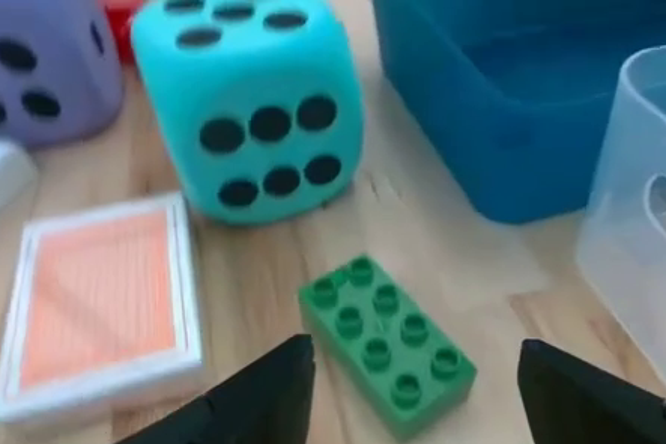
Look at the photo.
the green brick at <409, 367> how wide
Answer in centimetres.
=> 3.3 centimetres
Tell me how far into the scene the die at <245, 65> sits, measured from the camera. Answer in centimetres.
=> 17.5 centimetres
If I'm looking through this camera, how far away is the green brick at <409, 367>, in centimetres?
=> 16.3 centimetres
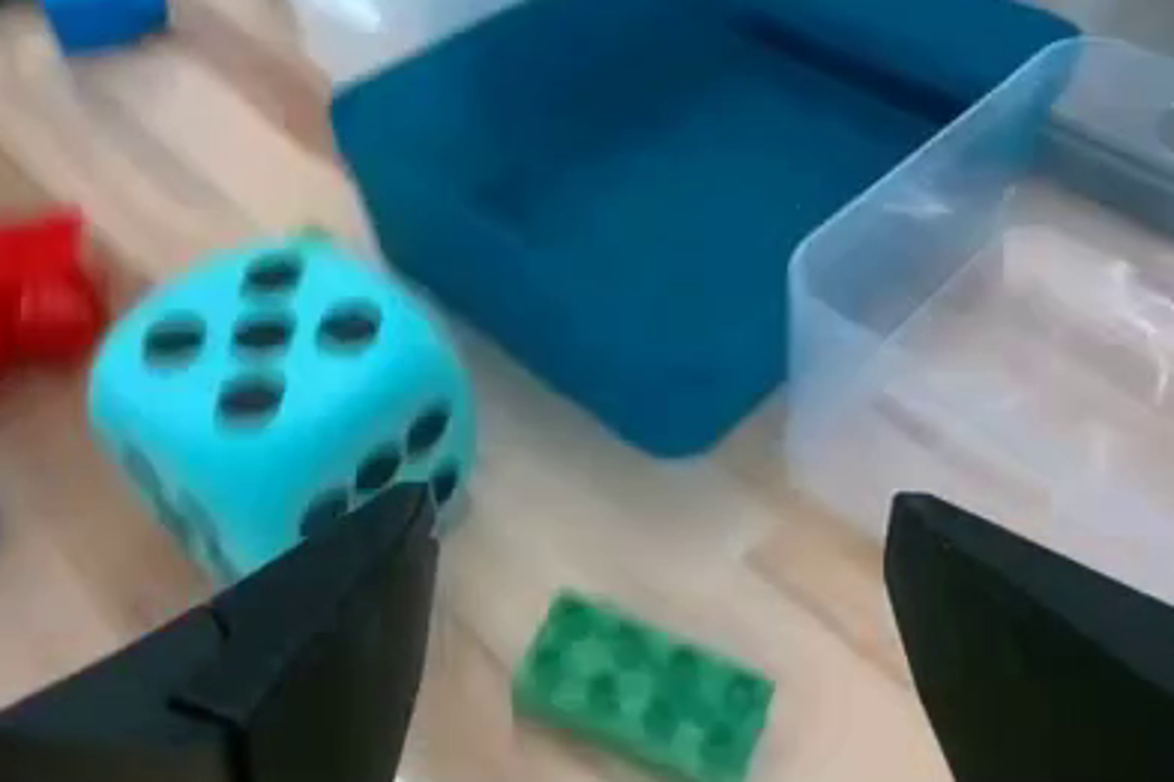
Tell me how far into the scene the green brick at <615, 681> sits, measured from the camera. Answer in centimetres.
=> 25.7 centimetres
